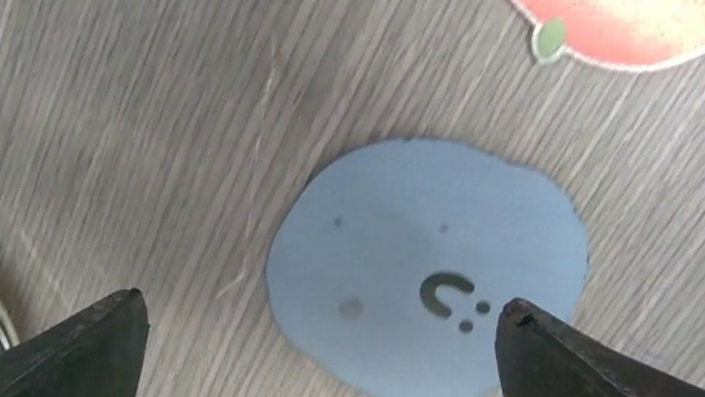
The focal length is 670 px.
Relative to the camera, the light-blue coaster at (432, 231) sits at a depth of 18.5 centimeters.
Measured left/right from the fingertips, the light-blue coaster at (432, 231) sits 3.1 centimeters to the right.
